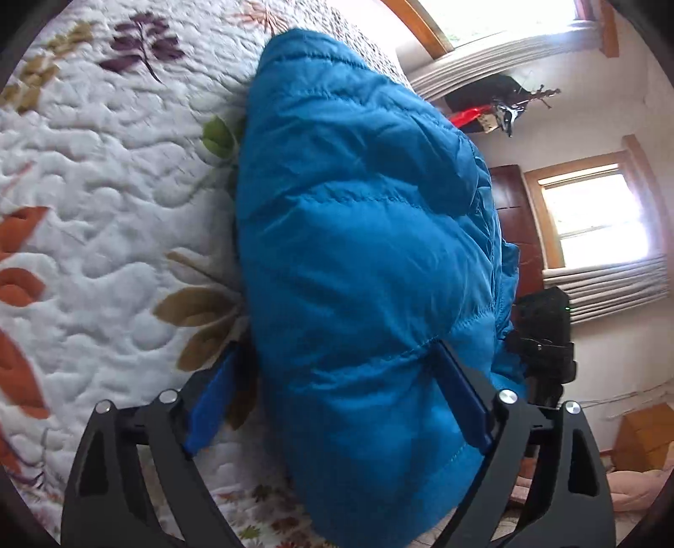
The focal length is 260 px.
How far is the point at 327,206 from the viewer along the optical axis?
9.8cm

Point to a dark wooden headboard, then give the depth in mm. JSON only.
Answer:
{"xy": [510, 198], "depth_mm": 1965}

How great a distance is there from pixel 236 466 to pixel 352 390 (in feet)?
0.243

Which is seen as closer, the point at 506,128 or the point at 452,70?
the point at 452,70

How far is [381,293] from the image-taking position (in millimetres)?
97

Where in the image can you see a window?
(598,219)

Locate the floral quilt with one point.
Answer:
[105, 169]

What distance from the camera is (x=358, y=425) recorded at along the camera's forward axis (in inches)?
3.47

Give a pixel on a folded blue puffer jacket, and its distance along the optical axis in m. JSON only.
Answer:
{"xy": [358, 253], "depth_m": 0.096}

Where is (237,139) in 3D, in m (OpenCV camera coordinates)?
(-0.056, -0.077, 0.122)

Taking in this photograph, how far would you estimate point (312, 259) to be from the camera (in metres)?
0.094

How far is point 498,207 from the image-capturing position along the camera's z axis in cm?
203.2

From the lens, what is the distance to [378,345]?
0.095m

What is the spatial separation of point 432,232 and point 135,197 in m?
0.135

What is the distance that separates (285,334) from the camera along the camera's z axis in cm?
9.6

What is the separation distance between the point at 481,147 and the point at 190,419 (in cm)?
284.4

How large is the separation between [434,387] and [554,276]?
2.266m

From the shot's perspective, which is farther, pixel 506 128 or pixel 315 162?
pixel 506 128

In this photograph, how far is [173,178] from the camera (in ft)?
0.307

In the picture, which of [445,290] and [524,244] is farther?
[524,244]

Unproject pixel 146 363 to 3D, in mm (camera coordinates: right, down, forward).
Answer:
(-74, 33, 75)
